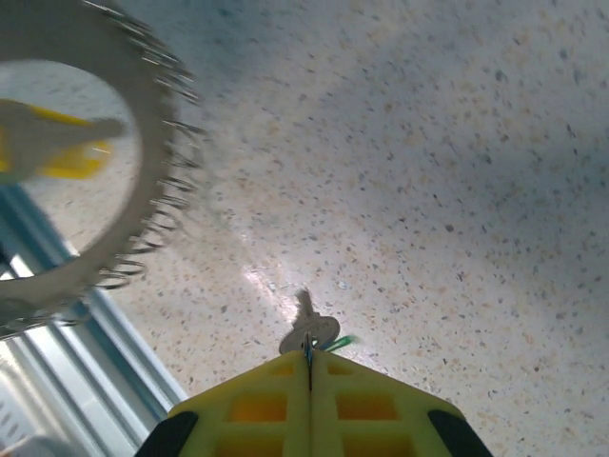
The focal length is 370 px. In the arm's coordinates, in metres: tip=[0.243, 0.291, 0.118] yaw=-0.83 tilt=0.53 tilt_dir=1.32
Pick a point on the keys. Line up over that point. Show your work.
Keys: pixel (309, 328)
Spot straight below the gripper: (374, 292)
Gap right in the image ≈ -0.037 m
Gap up in the image ≈ -0.022 m
Image right, in the arm's axes = (cos(yaw), sin(yaw)) = (cos(-0.83), sin(-0.83)) = (0.675, -0.738)
Image up, in the arm's axes = (-sin(yaw), cos(yaw)) = (0.738, 0.675)
Move = gap right · image right + gap up · image up = -0.037 · (0.675, -0.738) + (-0.022) · (0.738, 0.675) = (-0.041, 0.012) m
Target = tip + move = (0.243, 0.291) + (-0.041, 0.012) = (0.202, 0.303) m
Distance to move = √((-0.041)² + 0.012²) = 0.043 m
Lined up to begin with (within 0.02 m)? 0.043 ≥ 0.02, so no
